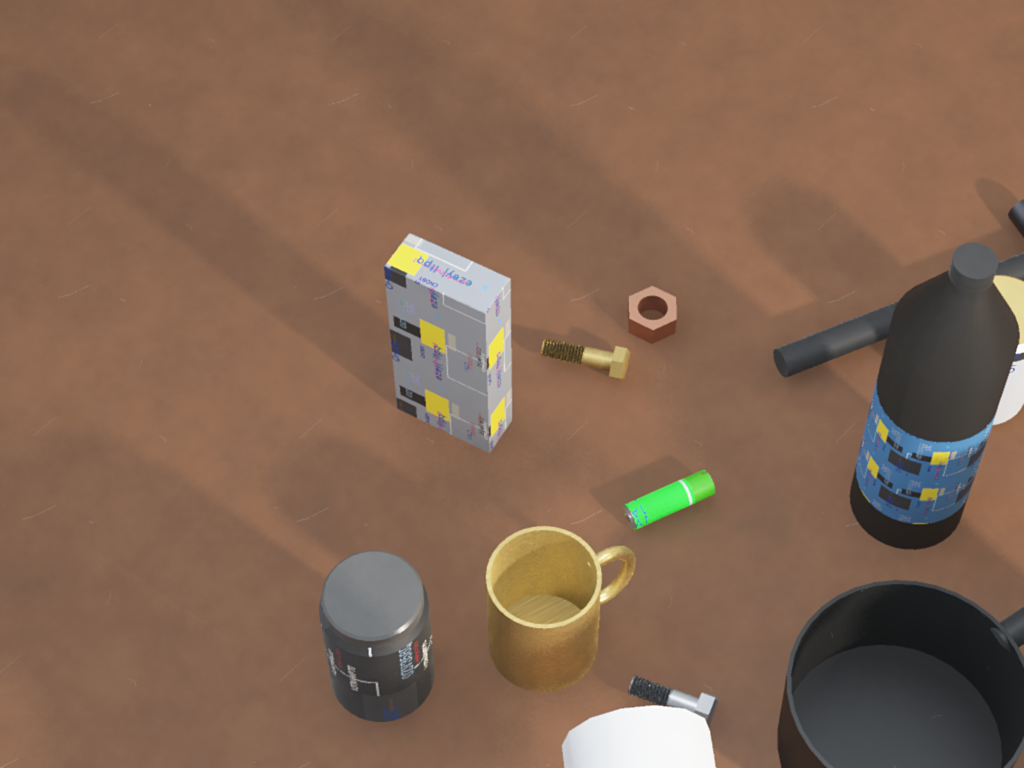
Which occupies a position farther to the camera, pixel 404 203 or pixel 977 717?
pixel 404 203

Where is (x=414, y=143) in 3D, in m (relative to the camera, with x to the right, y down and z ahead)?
(-0.085, -0.211, 1.872)

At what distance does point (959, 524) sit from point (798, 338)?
0.21 metres

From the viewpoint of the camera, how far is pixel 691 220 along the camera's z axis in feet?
5.98

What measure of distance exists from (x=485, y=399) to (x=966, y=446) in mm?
362

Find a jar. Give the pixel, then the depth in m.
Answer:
(377,636), 1.459 m

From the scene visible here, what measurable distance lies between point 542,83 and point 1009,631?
683 mm

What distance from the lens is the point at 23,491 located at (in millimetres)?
1678

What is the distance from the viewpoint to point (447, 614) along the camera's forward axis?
5.301 ft

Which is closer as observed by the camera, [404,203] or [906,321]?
[906,321]

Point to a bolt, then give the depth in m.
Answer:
(589, 356), 1.722 m

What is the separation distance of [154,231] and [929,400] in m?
0.70

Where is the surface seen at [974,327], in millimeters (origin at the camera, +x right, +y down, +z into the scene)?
(309, -38, 1431)

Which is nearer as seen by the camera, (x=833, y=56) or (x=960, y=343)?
(x=960, y=343)

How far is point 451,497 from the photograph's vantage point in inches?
65.85

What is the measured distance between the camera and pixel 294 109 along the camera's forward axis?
6.216ft

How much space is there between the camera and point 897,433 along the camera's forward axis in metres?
1.53

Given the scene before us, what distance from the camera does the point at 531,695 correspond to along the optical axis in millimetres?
1578

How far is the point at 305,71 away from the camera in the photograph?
1.92 m
